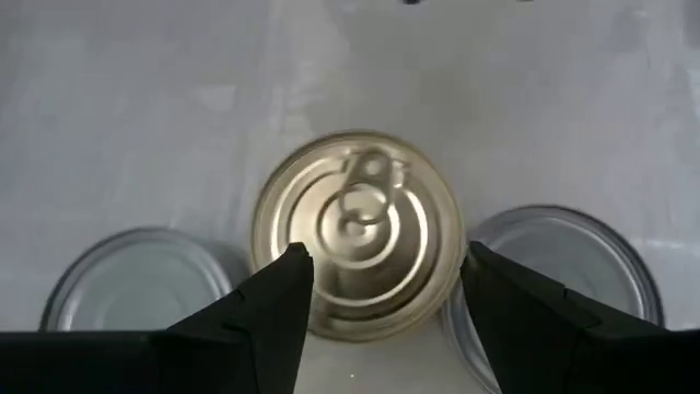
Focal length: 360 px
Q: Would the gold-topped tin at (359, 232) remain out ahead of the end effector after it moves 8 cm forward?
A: No.
